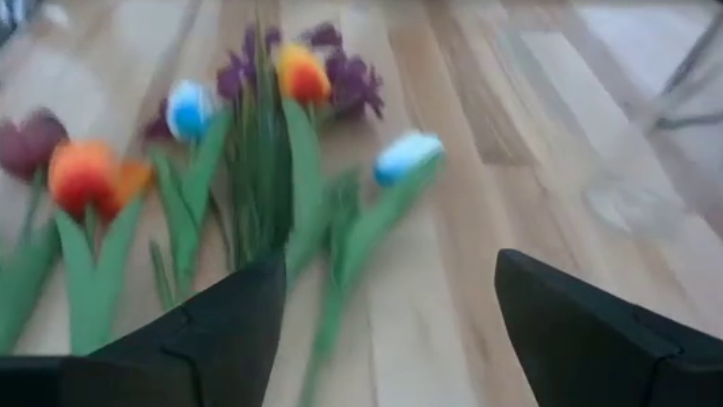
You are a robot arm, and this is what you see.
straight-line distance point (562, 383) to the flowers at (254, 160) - 20.2 cm
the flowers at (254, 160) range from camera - 24.9 cm
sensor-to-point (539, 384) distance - 8.9 cm
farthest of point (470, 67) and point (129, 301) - Point (470, 67)
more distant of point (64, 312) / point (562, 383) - Point (64, 312)
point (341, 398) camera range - 19.4 cm
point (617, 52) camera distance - 41.4 cm
